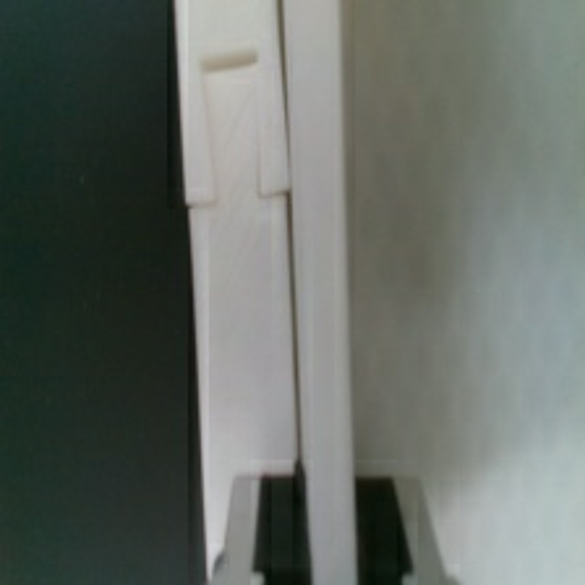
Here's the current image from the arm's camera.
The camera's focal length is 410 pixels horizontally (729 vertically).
d(the spot at 283,168, the spot at 202,207) (cm) = 2
depth order the spot at 131,244 vs the spot at 202,207 - farther = spot at 131,244
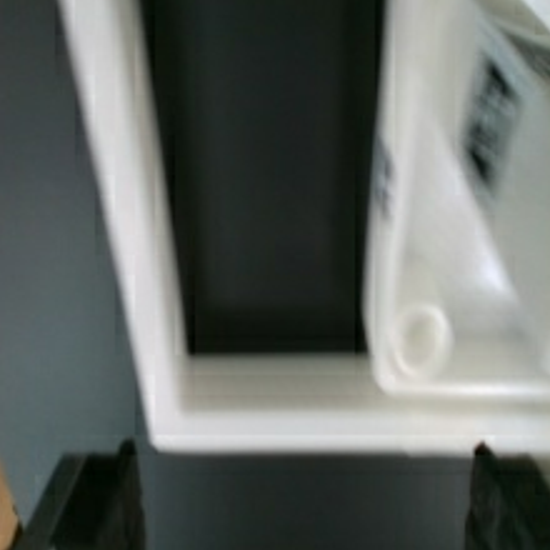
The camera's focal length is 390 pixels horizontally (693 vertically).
d(the spot at 423,258, the spot at 286,533) (cm) = 20
depth order the spot at 286,533 vs the spot at 423,258 - farther = spot at 286,533
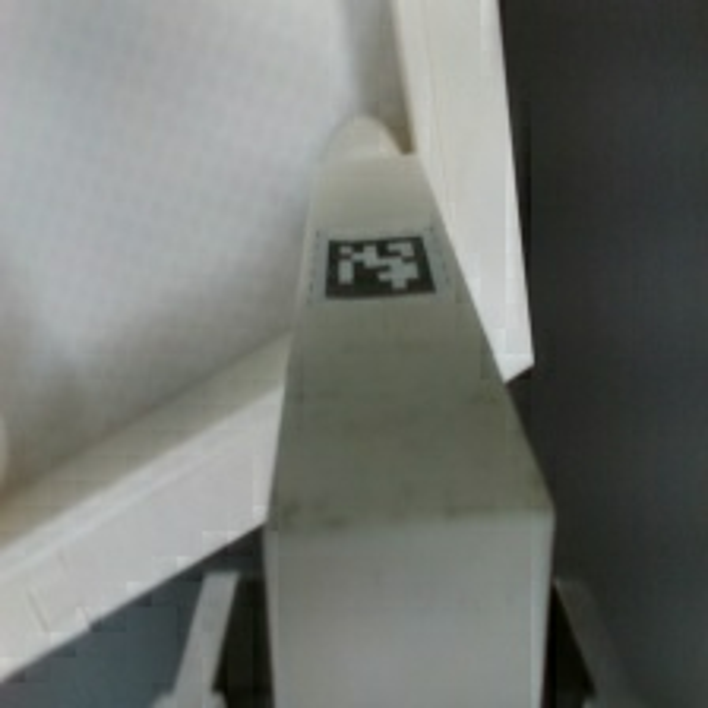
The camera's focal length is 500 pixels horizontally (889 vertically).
d(the spot at 643,668, the spot at 99,352) (cm) = 26
depth order the spot at 71,279 vs the spot at 172,589 - farther = spot at 172,589
